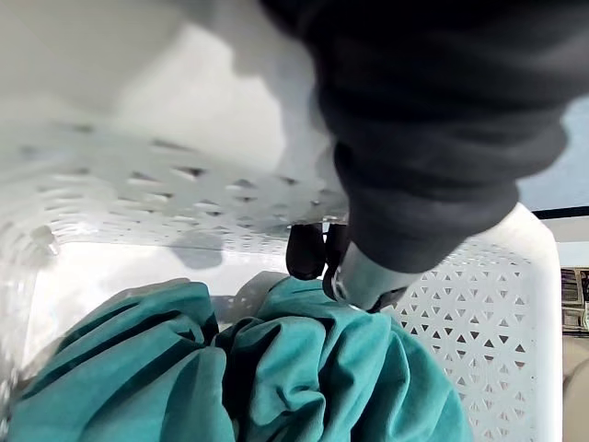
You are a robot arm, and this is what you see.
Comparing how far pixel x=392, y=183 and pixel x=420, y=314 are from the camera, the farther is pixel x=420, y=314.
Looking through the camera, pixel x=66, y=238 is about 15 cm away.
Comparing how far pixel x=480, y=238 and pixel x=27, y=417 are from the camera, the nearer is pixel x=27, y=417.
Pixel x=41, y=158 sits 7 cm from the camera.
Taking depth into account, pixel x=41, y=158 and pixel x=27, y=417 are 10 cm apart.
